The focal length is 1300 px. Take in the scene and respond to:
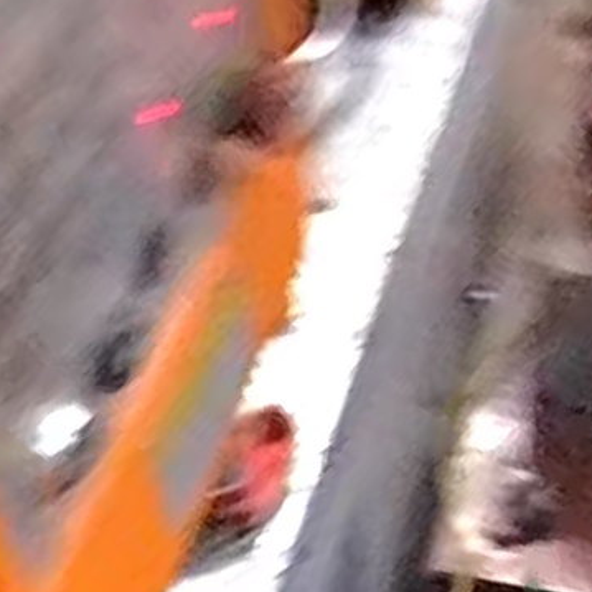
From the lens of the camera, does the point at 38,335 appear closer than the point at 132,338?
Yes

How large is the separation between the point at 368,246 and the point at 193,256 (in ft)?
1.245

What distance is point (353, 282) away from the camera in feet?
2.808

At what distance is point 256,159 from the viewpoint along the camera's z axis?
0.545 meters

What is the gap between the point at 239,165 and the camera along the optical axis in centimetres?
53.3

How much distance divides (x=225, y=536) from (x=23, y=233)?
0.369 m

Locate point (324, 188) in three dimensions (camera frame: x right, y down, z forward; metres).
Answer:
(0.020, -0.074, 0.908)

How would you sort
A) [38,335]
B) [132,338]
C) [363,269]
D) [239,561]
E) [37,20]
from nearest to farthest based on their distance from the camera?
[37,20], [38,335], [132,338], [239,561], [363,269]

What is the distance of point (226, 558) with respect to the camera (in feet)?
2.336

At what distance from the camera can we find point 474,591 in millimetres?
1063

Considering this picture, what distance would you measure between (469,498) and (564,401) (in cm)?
14.7

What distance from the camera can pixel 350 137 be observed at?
92.2 cm

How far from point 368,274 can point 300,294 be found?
4.7 cm

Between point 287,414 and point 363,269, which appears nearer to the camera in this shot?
point 287,414

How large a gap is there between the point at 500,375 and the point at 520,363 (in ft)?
0.205

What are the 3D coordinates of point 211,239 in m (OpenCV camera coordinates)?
(-0.033, -0.022, 0.518)

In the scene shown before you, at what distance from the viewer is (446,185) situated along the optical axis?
4.240 ft

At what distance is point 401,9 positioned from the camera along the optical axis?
1031 millimetres

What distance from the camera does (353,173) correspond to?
3.008 feet

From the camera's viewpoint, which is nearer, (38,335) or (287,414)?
(38,335)

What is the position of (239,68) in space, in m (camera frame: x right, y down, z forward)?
(-0.022, -0.090, 0.523)

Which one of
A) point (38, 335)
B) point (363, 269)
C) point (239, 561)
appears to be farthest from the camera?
point (363, 269)

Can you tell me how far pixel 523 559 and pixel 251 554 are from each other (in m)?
0.428
